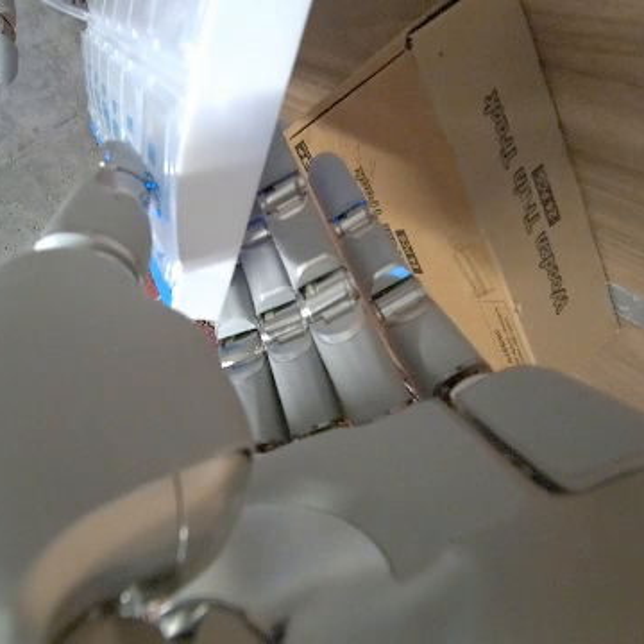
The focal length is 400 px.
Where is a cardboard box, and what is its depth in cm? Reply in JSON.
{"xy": [437, 124], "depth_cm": 19.2}
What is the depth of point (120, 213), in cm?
8.6
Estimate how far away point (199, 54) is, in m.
0.081
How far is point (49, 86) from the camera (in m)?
0.732
